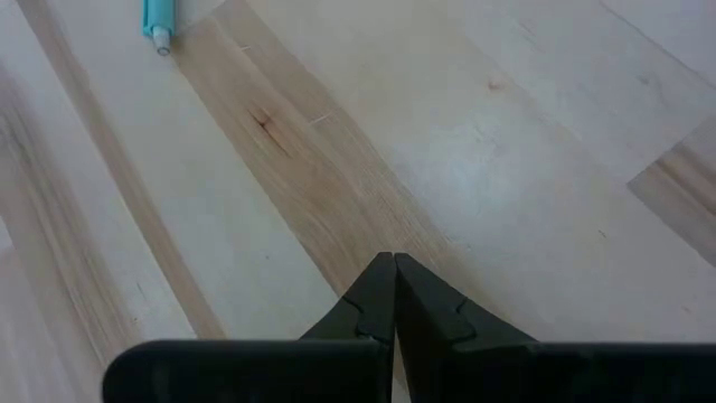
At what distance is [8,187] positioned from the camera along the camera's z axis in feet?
0.460

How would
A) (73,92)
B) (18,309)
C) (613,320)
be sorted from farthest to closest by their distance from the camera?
(73,92) > (18,309) > (613,320)

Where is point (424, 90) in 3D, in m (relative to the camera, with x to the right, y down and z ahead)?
(0.023, -0.040, 0.127)

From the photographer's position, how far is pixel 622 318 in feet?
0.332

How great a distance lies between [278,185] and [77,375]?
9.0 cm

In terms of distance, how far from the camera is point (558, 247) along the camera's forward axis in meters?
0.108

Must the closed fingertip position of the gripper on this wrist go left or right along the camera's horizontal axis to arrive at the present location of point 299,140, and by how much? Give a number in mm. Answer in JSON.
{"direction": "left", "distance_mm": 32}

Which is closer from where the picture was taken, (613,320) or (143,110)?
(613,320)

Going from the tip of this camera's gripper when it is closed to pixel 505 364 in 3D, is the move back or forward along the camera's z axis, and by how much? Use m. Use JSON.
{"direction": "back", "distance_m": 0.067}

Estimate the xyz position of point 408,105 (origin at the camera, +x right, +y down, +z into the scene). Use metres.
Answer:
(0.017, -0.034, 0.126)

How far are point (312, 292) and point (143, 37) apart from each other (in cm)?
12.9

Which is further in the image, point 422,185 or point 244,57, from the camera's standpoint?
point 244,57

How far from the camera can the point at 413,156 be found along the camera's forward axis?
12.2 cm

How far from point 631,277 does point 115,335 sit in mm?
161

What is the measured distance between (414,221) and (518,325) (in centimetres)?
4.3

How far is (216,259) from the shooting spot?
0.398 ft

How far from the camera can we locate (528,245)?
10.9 cm

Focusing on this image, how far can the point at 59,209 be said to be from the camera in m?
0.135

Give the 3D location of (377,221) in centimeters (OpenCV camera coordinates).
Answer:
(0.6, 0.6, 11.7)

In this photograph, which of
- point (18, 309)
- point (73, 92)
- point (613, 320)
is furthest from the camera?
point (73, 92)

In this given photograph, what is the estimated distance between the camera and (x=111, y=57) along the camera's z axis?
0.150 meters

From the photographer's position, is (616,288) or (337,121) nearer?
(616,288)

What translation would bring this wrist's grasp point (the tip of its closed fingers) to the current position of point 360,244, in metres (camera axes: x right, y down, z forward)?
(-0.010, -0.005, 0.007)

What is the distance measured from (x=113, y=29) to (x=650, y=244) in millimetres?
215

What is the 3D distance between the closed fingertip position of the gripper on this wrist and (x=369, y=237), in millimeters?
13

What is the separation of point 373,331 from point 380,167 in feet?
0.229

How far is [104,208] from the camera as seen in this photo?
0.132 meters
